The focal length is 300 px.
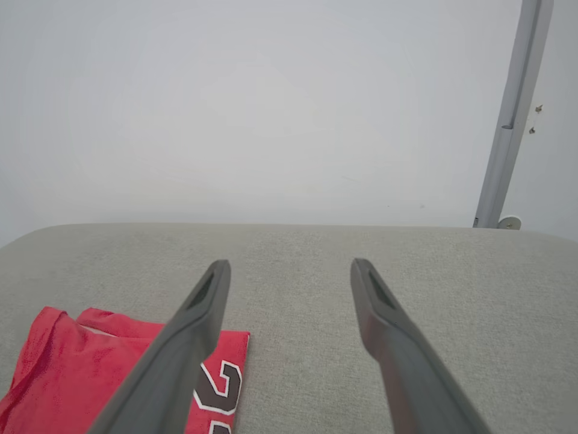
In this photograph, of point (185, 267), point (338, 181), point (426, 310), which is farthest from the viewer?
point (338, 181)

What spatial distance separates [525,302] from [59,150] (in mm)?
927

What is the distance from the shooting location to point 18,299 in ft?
1.403

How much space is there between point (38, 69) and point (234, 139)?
0.435m

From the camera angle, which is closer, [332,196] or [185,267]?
[185,267]

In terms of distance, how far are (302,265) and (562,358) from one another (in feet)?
0.895

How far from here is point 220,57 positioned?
52.2 centimetres

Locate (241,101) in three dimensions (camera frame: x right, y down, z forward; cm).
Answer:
(-9.0, -21.7, 56.1)

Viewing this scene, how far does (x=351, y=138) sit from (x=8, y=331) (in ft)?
1.971

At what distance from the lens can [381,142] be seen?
0.558 m

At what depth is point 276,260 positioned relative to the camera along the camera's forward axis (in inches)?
16.41

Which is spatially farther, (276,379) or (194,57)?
(194,57)

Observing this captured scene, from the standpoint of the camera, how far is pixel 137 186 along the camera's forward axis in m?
0.712

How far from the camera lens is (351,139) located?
1.853 ft

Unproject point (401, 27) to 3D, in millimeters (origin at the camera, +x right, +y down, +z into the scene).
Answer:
(170, -286, 446)

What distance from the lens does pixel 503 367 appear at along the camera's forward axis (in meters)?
0.260

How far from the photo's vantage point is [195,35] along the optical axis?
0.508 m
